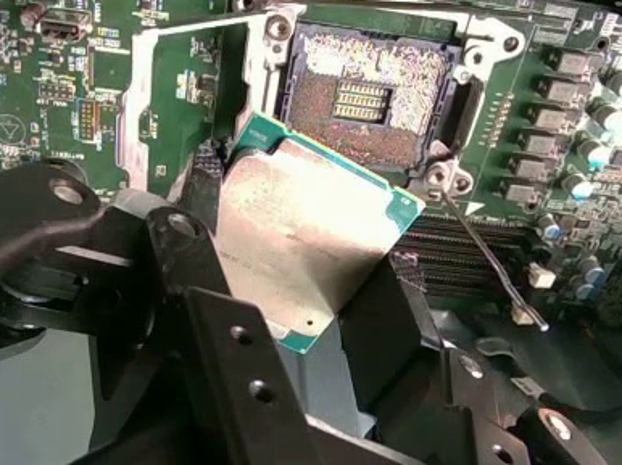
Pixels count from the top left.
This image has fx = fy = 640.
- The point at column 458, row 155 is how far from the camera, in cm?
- 25.2cm
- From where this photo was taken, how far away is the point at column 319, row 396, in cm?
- 23.7cm
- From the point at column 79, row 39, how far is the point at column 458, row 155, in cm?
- 14.5cm
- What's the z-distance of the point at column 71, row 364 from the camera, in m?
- 0.225m
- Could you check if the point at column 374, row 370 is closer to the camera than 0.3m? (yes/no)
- yes
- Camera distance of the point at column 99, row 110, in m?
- 0.238m
